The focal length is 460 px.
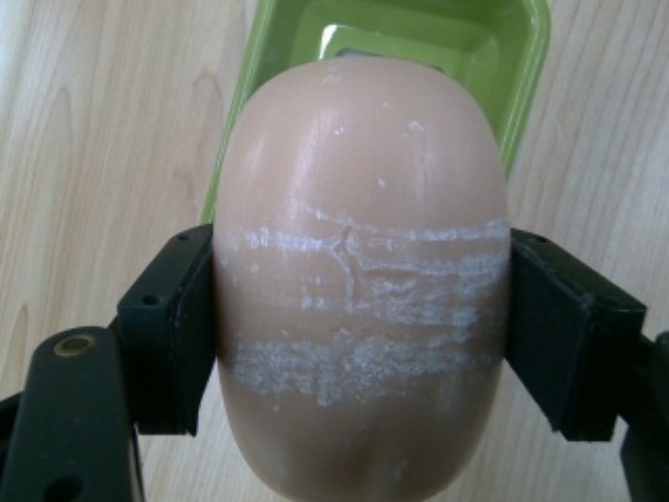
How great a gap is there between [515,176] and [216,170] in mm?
114

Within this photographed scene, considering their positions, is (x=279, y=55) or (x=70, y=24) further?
(x=70, y=24)

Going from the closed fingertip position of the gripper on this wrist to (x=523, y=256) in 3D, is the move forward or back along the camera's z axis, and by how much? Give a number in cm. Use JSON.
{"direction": "back", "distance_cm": 3.0}

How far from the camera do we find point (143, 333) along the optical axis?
6.5 centimetres

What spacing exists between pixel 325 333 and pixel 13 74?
7.99 inches

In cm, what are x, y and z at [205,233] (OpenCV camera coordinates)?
(-2.6, -0.4, 9.2)

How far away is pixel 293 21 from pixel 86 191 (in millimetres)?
111

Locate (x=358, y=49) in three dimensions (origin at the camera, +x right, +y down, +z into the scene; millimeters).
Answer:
(8, -72, 163)

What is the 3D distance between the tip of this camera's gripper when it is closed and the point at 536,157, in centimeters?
10.1

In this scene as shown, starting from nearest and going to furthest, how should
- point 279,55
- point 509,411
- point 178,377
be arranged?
point 178,377
point 279,55
point 509,411

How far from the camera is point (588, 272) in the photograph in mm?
77

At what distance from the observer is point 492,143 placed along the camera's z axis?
0.262 ft

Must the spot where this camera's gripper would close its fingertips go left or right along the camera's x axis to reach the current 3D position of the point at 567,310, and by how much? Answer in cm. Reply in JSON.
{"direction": "right", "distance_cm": 3.2}

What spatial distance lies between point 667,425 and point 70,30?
23.2 centimetres

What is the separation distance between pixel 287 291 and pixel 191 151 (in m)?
0.132

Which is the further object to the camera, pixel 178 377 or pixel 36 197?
pixel 36 197

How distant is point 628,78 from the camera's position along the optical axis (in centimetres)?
17.0

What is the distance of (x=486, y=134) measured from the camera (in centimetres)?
7.9

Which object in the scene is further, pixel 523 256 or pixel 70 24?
pixel 70 24

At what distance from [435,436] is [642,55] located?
166 mm

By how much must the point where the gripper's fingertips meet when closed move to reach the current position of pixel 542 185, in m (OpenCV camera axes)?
(0.074, -0.027, 0.062)

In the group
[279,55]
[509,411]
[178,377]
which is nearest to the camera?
[178,377]

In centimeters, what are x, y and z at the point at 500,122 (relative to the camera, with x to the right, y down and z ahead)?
(5.2, -4.0, 14.4)

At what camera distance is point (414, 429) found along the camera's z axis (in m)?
0.076

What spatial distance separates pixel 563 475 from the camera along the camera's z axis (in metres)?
0.177

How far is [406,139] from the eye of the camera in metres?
0.070

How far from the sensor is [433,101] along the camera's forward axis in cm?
7.4
